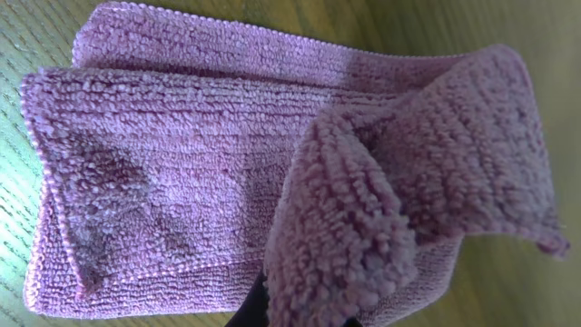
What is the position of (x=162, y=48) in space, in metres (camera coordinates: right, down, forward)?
(-0.046, -0.042, 0.108)

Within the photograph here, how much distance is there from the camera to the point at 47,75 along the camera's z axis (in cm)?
8.7

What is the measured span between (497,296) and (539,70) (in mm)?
151

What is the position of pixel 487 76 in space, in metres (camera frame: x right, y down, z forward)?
(0.062, -0.027, 0.091)

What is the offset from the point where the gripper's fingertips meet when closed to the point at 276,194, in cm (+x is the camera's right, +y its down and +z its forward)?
(-0.5, -2.1, 3.0)

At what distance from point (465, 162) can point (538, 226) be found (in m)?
0.024

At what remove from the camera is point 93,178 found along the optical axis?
0.098 meters

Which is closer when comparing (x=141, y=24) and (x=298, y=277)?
(x=298, y=277)

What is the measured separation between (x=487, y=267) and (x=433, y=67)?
0.144 meters

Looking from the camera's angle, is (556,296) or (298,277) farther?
(556,296)

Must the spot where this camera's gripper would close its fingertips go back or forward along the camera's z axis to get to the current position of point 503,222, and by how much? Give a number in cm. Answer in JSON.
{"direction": "back", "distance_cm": 1.7}

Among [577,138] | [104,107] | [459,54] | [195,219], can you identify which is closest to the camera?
[104,107]

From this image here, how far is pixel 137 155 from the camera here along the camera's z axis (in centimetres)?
10.4

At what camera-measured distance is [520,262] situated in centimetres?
20.4

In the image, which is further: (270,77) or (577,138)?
(577,138)

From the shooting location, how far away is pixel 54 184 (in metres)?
0.094

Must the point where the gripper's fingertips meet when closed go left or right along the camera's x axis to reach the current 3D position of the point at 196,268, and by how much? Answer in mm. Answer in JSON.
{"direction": "left", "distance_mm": 38}

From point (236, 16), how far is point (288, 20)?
0.074ft

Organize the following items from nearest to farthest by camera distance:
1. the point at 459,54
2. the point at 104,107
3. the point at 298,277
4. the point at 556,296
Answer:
the point at 298,277
the point at 104,107
the point at 459,54
the point at 556,296

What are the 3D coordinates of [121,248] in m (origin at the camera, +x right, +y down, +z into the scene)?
(-0.063, 0.033, 0.110)

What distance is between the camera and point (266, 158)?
120 millimetres

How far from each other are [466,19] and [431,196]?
12.6cm

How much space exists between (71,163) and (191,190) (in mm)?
40

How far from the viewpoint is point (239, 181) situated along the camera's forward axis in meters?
0.119

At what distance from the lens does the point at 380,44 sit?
0.473 feet

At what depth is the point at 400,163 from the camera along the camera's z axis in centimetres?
9.3

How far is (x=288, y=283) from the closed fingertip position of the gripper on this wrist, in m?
0.026
